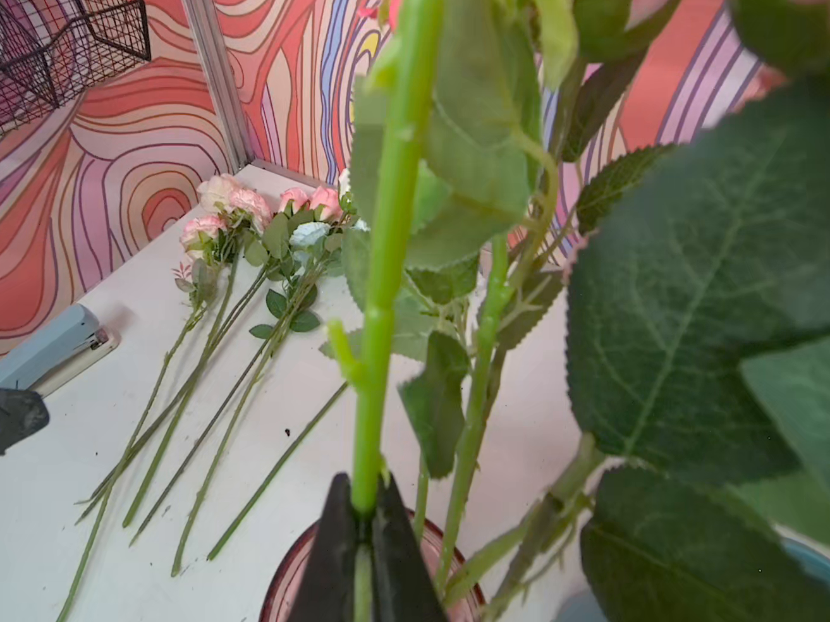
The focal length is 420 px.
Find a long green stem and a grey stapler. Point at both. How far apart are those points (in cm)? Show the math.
Long green stem: pixel (189, 387), depth ≈ 50.5 cm
Grey stapler: pixel (71, 342), depth ≈ 50.9 cm
Offset in the image plane ≈ 15.0 cm
Depth offset = 50.9 - 50.5 = 0.4 cm
Straight-line distance = sqrt(offset in the image plane^2 + depth offset^2) = sqrt(15.0^2 + 0.4^2) = 15.0 cm
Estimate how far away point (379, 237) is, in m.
0.070
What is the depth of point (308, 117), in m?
0.736
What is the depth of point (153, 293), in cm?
61.7
